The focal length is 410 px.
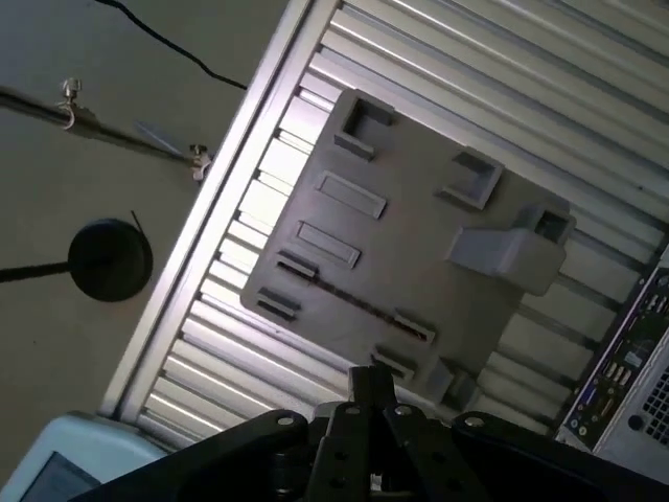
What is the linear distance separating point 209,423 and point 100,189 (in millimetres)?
1023

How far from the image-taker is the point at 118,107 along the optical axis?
1146 millimetres

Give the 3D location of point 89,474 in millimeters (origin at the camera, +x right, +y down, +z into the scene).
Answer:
(-209, 186, 348)

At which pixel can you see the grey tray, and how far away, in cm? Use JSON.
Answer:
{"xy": [418, 241], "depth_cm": 34.9}

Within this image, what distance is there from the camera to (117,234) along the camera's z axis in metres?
1.140

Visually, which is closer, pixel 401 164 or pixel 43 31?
pixel 401 164

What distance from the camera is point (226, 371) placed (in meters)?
0.371

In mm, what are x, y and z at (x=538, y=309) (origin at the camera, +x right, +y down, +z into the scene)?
(178, 47, 360)

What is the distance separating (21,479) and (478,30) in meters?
0.538

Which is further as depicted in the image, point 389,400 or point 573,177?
point 573,177

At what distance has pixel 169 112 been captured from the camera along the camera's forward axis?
3.738 feet

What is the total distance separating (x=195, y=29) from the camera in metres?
1.118

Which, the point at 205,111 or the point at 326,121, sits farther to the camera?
the point at 205,111

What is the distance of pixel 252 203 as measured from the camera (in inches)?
14.11

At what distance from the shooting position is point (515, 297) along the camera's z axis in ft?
1.161

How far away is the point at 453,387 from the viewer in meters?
0.347

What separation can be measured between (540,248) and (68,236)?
1310 mm

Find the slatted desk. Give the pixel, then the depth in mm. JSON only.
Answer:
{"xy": [585, 63], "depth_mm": 340}

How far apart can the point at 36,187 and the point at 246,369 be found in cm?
115.9
